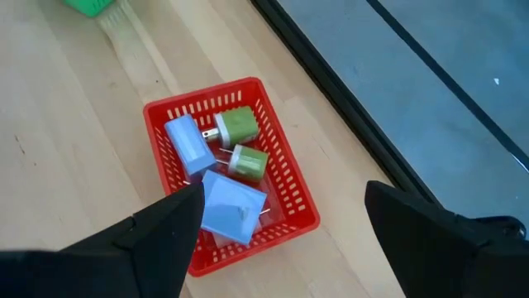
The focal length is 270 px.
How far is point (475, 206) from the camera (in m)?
1.257
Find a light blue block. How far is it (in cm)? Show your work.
Pixel: (193, 151)
Opposite edges: (178, 154), (204, 141)
Size in the image = √((204 − 178)² + (154 − 141)²) = 29 px
Actual size ≈ 2.6 cm
Distance from the camera = focal length × actual size / size in the image = 270 × 2.6 / 29 = 24.2 cm
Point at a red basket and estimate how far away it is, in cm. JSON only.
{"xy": [291, 219], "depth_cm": 26.5}
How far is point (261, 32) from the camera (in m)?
0.357
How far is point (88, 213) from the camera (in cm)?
25.5
